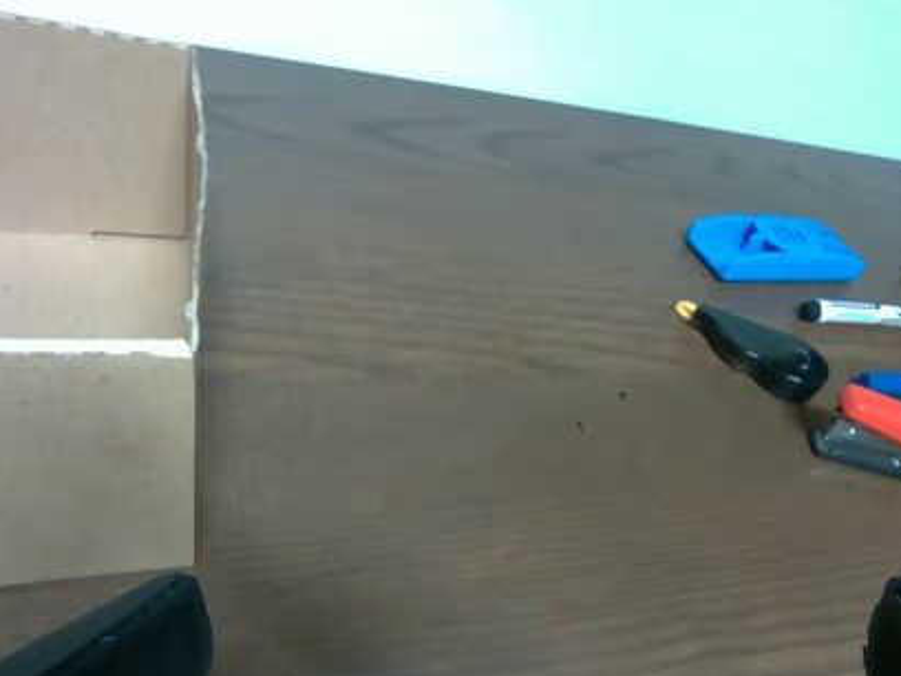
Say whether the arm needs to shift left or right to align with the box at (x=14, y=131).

My answer: left.

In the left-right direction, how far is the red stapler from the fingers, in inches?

7.4 in to the right or so.

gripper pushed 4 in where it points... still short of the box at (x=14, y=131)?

yep

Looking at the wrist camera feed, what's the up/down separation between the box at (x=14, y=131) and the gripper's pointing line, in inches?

About 1.1 in up.

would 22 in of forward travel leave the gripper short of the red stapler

nope

